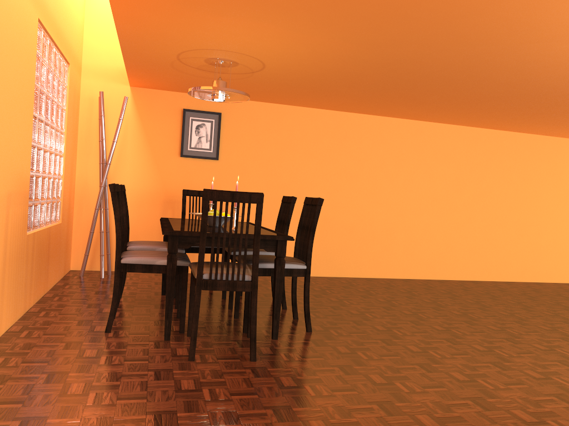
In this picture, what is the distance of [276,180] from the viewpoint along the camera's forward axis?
4.92 meters

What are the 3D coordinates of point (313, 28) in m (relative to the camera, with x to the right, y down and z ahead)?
(0.15, -1.00, 2.67)

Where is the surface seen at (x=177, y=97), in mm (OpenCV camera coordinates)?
(-1008, -1087, 4644)

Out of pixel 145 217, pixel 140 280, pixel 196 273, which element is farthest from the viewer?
pixel 145 217

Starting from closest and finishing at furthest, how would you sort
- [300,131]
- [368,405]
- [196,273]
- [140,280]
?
[368,405] < [196,273] < [140,280] < [300,131]

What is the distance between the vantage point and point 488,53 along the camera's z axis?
2.90 m

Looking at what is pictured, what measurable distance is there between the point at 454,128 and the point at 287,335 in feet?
11.8

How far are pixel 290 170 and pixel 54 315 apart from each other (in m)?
2.70

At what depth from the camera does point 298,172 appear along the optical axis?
16.3 feet

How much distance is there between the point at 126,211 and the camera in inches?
135

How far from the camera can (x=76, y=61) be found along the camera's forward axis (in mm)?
4127

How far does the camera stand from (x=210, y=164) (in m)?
4.75

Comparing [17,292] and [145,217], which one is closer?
[17,292]

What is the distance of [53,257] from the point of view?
364 cm

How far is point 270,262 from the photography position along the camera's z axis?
2.84 metres

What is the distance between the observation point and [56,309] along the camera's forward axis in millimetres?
3052

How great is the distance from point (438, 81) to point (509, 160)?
2.47 metres

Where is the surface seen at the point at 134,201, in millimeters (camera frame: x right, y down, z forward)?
(-1394, -106, 4589)

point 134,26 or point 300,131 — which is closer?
point 134,26

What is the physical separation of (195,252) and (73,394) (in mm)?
1894

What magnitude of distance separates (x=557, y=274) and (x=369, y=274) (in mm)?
2415

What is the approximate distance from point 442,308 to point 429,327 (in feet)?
2.37
